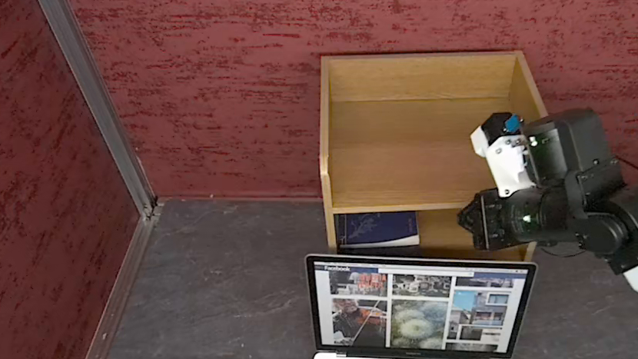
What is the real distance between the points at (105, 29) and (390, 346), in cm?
72.9
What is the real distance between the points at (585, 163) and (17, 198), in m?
0.813
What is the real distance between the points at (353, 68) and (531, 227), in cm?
45.8
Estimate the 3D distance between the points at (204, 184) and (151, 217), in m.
0.140
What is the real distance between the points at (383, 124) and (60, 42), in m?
0.569
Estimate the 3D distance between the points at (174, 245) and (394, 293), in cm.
61.1
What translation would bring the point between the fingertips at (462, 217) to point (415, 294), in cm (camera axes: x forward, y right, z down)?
5.5, -5.7, 10.1
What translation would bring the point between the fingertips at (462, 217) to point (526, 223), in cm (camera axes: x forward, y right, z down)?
-13.0, 4.9, 1.4
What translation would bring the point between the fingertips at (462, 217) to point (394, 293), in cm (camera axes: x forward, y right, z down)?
5.4, -8.5, 9.9
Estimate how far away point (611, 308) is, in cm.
106.6
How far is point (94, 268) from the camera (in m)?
1.069
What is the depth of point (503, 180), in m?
0.608
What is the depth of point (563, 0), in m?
0.913
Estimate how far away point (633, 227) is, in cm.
45.6
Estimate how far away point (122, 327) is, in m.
1.037
